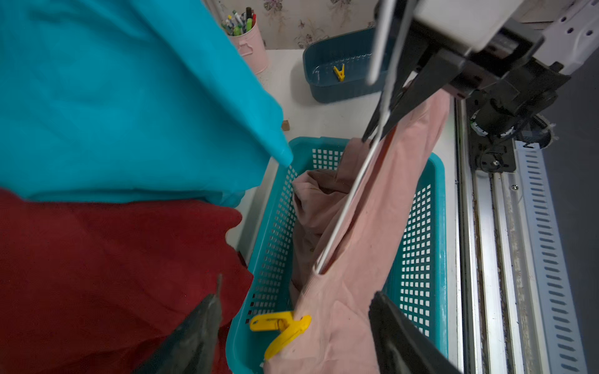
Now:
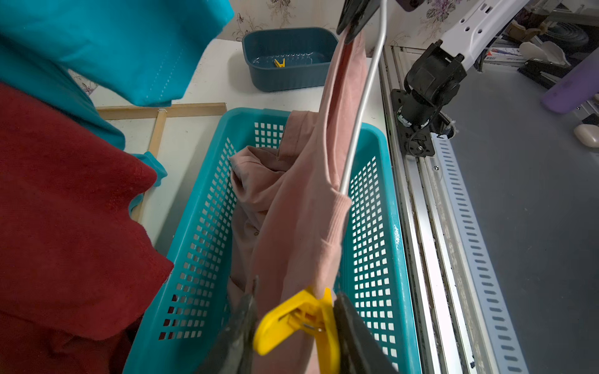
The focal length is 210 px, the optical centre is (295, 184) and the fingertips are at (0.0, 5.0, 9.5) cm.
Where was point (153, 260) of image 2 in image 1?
[242, 275]
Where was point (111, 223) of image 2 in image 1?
[219, 255]
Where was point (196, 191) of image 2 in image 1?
[266, 216]
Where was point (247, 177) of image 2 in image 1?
[306, 203]
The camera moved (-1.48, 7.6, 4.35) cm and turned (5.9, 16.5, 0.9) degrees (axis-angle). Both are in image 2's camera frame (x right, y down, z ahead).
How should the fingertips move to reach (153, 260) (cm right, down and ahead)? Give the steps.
Match in image 1: (242, 275)
Lens distortion: small
Without the rotation = (242, 275) rotated by (-5.9, -16.5, -0.9) degrees = (167, 318)
Disparity in y = 318 - 260 = 58 px
Pixels from centre = 318 - 184 = 134 px
Depth = (focal length * move down - pixels from centre * move ahead) / disparity = (210 * 7.6 - 134 * 4.35) / 58 = (1596 - 582.9) / 58 = 1013.1 / 58 = 17.5 cm
Right of the camera ≈ -11.8 cm
Down from the camera ≈ 6.0 cm
From the fingertips = (right, down, depth) - fingertips = (-11.8, 6.0, 17.5) - (0.0, 5.0, 9.5) = (-11.8, 1.0, 8.0) cm
Between the fingers? no
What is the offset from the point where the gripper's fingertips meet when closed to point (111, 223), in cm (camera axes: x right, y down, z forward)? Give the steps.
Match in image 1: (219, 255)
Lens distortion: small
Without the rotation = (219, 255) rotated by (-5.9, -16.5, -0.9) degrees = (136, 297)
Disparity in y = 297 - 223 = 74 px
Pixels from centre = 297 - 184 = 113 px
Depth = (focal length * move down - pixels from centre * move ahead) / disparity = (210 * 7.6 - 113 * 4.35) / 74 = (1596 - 491.55) / 74 = 1104.45 / 74 = 14.9 cm
Right of the camera ≈ -13.1 cm
Down from the camera ≈ 2.6 cm
From the fingertips = (right, down, depth) - fingertips = (-13.1, 2.6, 14.9) - (0.0, 5.0, 9.5) = (-13.1, -2.4, 5.4) cm
Between the fingers? no
